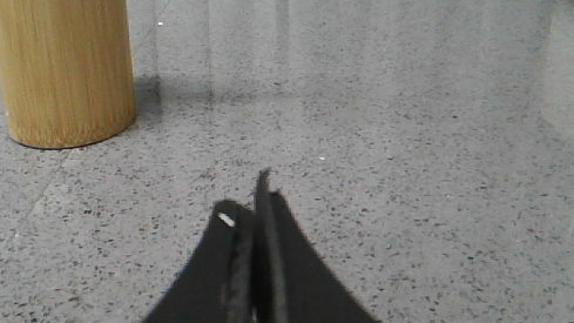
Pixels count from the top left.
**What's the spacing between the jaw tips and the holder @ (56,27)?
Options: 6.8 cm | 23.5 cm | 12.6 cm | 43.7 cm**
23.5 cm

